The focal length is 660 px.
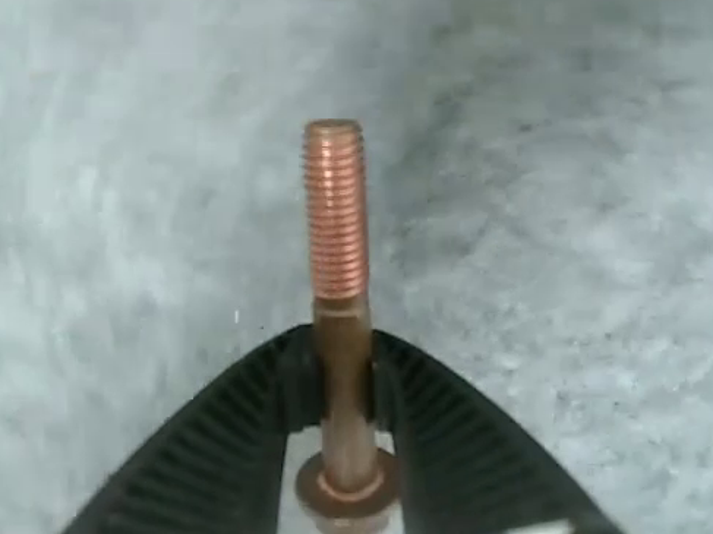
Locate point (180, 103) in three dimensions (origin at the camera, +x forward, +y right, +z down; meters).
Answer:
(0.159, -0.042, -0.039)

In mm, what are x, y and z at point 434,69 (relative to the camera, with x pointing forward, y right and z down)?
(160, 19, -49)

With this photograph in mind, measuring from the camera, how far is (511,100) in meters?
0.164

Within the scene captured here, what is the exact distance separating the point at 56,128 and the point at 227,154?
1.58 inches

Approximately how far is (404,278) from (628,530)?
115mm

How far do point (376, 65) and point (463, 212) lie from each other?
0.145 ft

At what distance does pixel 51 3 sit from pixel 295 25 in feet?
0.179

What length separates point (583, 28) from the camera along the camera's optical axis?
159 mm

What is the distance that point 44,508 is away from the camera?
0.194 m

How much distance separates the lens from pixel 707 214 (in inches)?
6.99

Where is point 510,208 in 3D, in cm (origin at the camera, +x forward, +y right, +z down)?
(17.3, 4.1, -1.6)

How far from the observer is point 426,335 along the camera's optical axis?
0.604 ft

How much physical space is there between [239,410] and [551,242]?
4.12 inches

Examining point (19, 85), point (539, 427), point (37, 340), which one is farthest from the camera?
point (539, 427)

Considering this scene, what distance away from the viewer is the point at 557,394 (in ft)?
0.635

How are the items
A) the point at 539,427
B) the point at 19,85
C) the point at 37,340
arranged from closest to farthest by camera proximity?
the point at 19,85, the point at 37,340, the point at 539,427

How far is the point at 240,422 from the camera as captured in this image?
0.104 metres

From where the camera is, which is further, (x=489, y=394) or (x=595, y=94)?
(x=489, y=394)

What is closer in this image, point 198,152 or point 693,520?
point 198,152

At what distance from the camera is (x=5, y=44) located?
0.499 feet

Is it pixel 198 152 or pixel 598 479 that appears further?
pixel 598 479

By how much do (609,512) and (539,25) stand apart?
150mm

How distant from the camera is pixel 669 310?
187 millimetres
